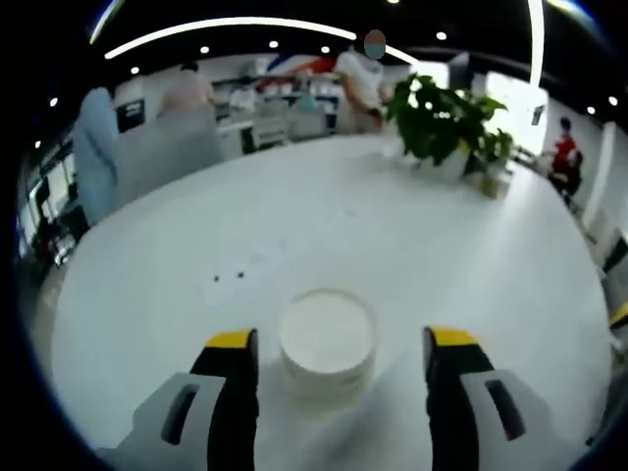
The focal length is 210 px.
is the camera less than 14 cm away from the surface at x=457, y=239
nope
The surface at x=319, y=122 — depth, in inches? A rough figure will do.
~97 in
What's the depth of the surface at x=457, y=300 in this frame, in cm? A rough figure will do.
~21 cm
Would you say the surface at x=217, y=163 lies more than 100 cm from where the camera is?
nope
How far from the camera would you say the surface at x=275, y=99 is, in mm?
~3905 mm
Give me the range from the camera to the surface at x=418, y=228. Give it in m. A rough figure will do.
~0.32 m
